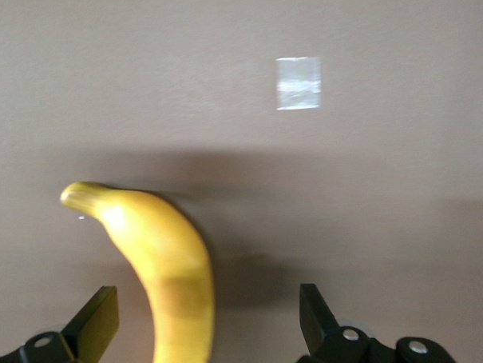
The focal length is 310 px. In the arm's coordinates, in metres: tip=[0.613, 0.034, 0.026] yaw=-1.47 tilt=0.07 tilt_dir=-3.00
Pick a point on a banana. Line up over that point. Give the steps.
Banana: at (162, 246)
Going straight down, the gripper lands at: (212, 274)
Offset right in the picture ≈ -0.027 m
Offset up in the picture ≈ 0.023 m
Picture right, in the arm's axes = (cos(yaw), sin(yaw)) = (cos(-1.47), sin(-1.47)) = (0.101, -0.995)
Picture up, in the arm's axes = (-sin(yaw), cos(yaw)) = (0.995, 0.101)
Move = offset right × picture right + offset up × picture up = -0.027 × (0.101, -0.995) + 0.023 × (0.995, 0.101) = (0.020, 0.029) m
New position = tip + move = (0.613, 0.034) + (0.020, 0.029) = (0.633, 0.063) m
Distance to move = √(0.020² + 0.029²) = 0.035 m
Lined up before the move (within 0.02 m)? 0.035 ≥ 0.02, so no
